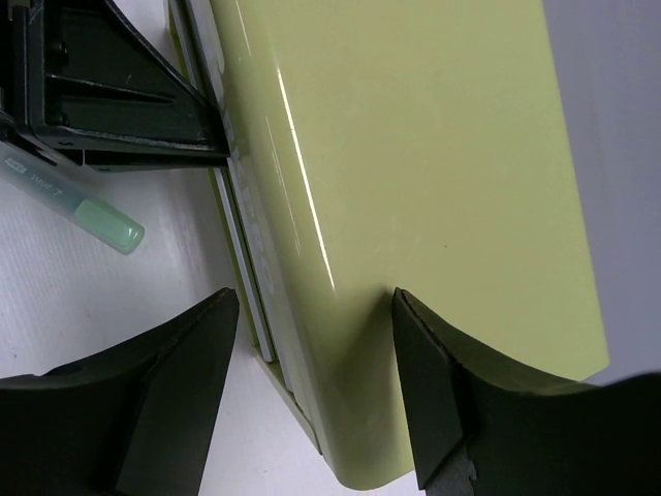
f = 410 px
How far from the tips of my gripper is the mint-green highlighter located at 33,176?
24.4 cm

